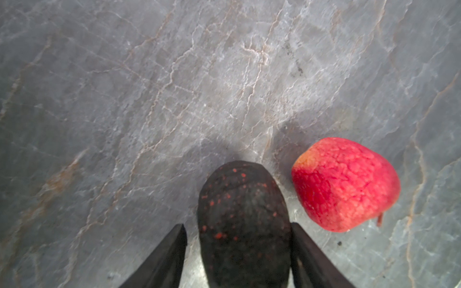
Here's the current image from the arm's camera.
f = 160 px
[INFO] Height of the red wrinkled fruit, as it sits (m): 0.05
